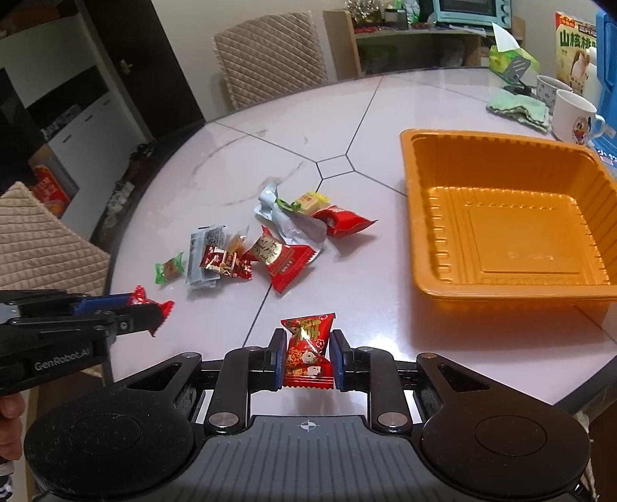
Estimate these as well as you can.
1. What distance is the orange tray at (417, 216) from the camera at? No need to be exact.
209 millimetres
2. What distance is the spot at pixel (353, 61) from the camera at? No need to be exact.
913 millimetres
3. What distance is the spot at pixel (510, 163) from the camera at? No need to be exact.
263 millimetres
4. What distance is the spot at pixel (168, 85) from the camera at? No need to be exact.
2254 millimetres
